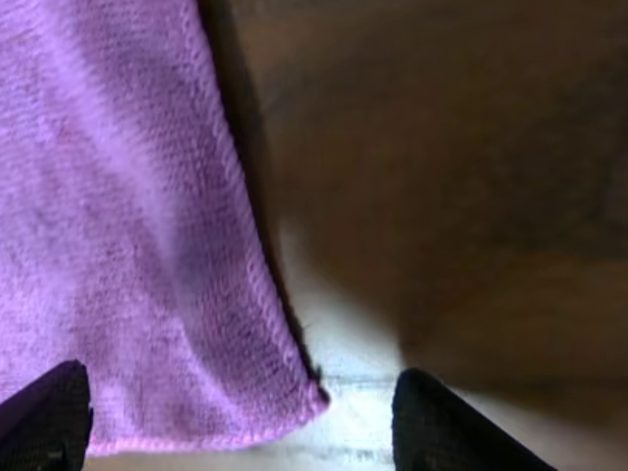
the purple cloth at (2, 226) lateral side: left
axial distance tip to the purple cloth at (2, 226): 4.2 centimeters
